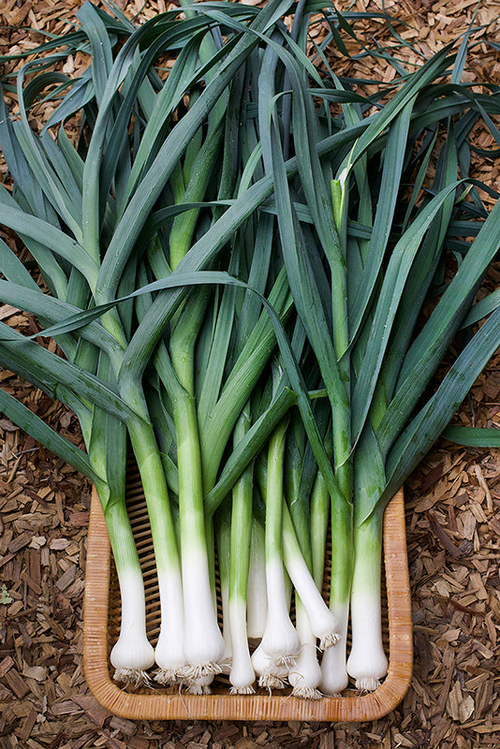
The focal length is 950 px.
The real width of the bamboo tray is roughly 12.5in.
